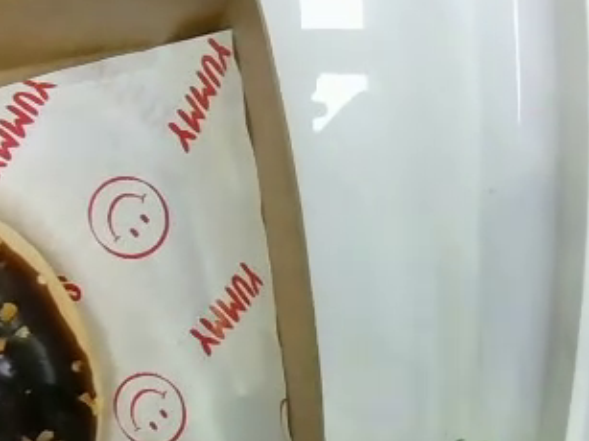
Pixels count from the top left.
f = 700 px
Compute the depth of pixel (x=545, y=73) in camera coordinates. Report lengths in cm. Round it. Digits only. -> 13
Compute the depth of pixel (x=488, y=328) in camera coordinates. Report lengths in cm. Round it. Digits only. -> 15
Compute the depth of pixel (x=62, y=342) in camera coordinates. Report lengths in cm. Round it. Digits only. -> 13
Compute the depth of pixel (x=31, y=305) in camera coordinates. Report lengths in cm. Round it. Digits only. -> 12
Compute the depth of pixel (x=108, y=380) in camera coordinates. Report lengths in cm. Round it. Digits only. -> 15
